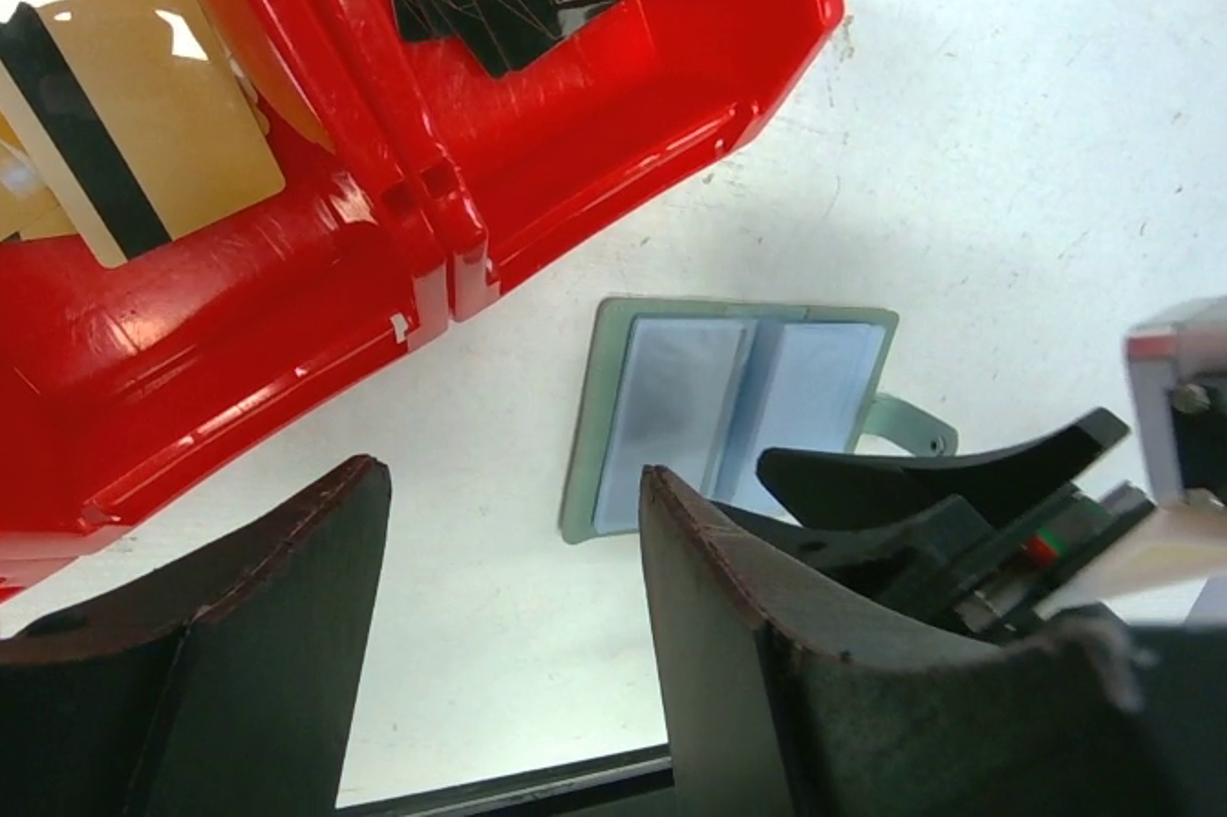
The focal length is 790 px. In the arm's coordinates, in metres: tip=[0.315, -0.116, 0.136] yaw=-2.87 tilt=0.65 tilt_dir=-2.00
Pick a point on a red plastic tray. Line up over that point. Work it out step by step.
Red plastic tray: at (10, 395)
Where the gripper would land: (387, 339)
Error right in the picture ≈ -0.096 m
Error up in the picture ≈ -0.008 m
Picture right, in the arm's axes = (cos(yaw), sin(yaw)) = (cos(-2.87), sin(-2.87)) = (-0.963, -0.268)
Picture up, in the arm's axes = (-sin(yaw), cos(yaw)) = (0.268, -0.963)
Move = error right · picture right + error up · picture up = -0.096 · (-0.963, -0.268) + (-0.008) · (0.268, -0.963) = (0.090, 0.033) m
Target = tip + move = (0.315, -0.116) + (0.090, 0.033) = (0.405, -0.083) m
Distance to move = √(0.090² + 0.033²) = 0.096 m
Lined up already (within 0.02 m)? 0.096 ≥ 0.02, so no
